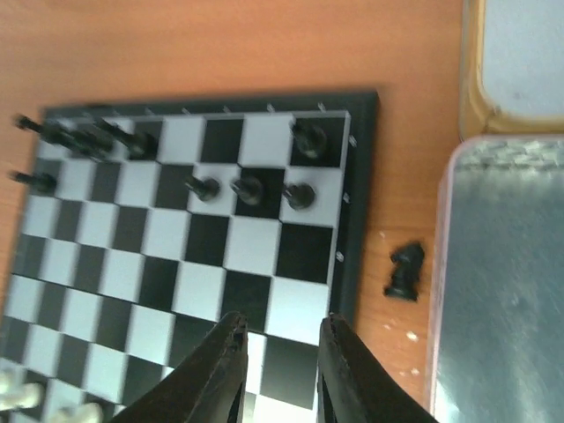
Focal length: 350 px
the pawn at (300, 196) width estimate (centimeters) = 1.7
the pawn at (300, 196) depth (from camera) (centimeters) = 18.6
